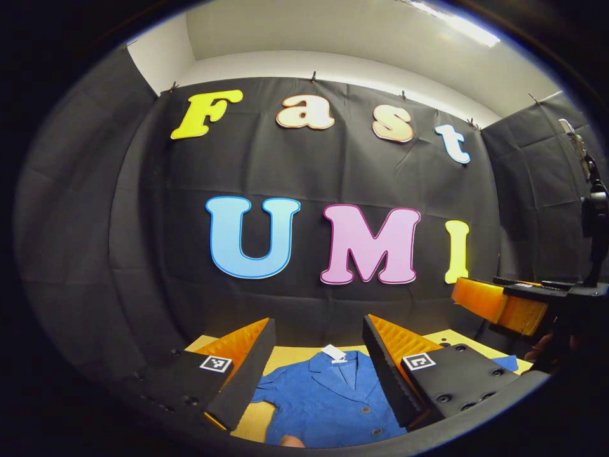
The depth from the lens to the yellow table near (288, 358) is 22 inches.
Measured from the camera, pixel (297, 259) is 26 inches away.
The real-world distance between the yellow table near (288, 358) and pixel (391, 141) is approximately 40 inches.
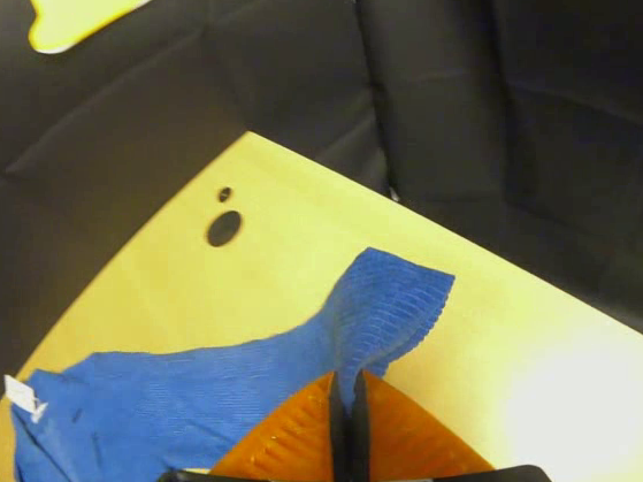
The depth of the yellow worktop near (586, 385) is 8 inches.
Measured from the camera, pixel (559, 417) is 8 inches away.
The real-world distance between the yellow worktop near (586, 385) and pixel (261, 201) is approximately 16 inches.
